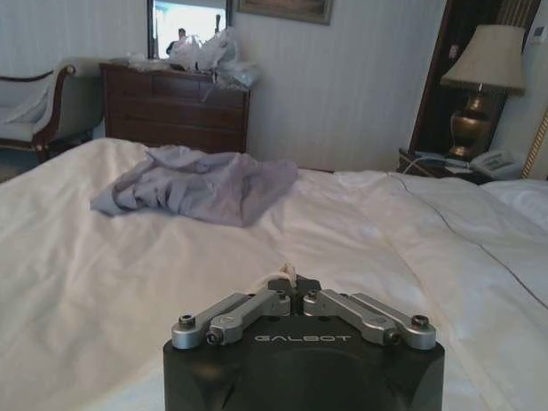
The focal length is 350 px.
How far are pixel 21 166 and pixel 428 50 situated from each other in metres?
3.63

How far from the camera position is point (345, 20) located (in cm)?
300.6

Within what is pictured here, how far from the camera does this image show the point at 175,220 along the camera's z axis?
2.800 ft

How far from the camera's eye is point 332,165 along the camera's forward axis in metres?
3.48

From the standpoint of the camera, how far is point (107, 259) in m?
0.64

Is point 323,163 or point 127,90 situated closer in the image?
point 127,90

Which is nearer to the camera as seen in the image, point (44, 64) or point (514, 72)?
point (514, 72)

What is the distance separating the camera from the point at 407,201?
1045 millimetres

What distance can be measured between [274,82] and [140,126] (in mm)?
1241

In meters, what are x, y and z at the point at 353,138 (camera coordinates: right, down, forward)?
(0.777, -0.649, 3.387)

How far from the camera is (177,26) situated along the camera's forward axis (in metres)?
2.96

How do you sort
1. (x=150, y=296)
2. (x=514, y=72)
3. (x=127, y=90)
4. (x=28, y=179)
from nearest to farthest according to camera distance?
(x=150, y=296) < (x=28, y=179) < (x=514, y=72) < (x=127, y=90)

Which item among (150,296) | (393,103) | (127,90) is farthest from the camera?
(393,103)

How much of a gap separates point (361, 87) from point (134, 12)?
209.2 centimetres

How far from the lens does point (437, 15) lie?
2995 millimetres

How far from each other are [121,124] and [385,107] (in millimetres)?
2353

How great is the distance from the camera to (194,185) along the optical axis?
901mm

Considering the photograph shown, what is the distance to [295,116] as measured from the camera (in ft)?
10.82

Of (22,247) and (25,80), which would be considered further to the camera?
(25,80)

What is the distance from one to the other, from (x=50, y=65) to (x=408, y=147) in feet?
11.18

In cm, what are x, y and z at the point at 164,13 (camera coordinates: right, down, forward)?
(-92.3, -162.5, 292.0)

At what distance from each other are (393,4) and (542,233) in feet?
8.93

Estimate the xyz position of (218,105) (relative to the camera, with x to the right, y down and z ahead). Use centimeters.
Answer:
(-44.7, -80.3, 277.8)
